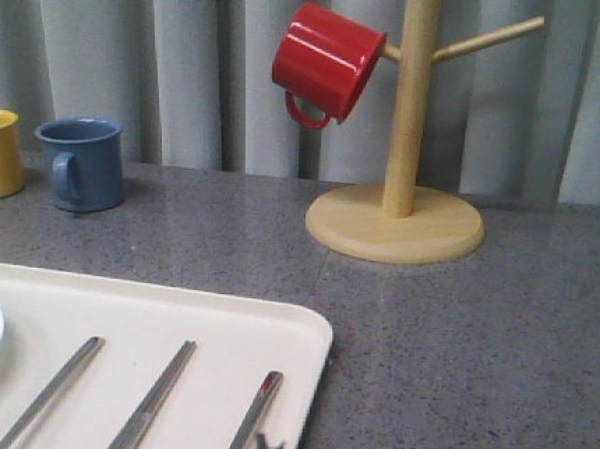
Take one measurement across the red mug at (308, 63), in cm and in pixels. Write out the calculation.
Real size ≈ 7.0 cm
Opposite edges: (278, 50), (363, 87)
Size in pixels = √((363 − 278)² + (87 − 50)²) = 93 px
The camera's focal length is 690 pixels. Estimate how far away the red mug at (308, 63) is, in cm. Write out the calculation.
Depth = focal length × real size ÷ size in pixels = 690 × 7.0 ÷ 93 = 51.9 cm
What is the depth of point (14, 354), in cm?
41.5
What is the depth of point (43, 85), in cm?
75.9
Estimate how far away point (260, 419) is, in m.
0.37
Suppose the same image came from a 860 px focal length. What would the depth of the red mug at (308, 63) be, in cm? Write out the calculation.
Depth = focal length × real size ÷ size in pixels = 860 × 7.0 ÷ 93 = 64.7 cm
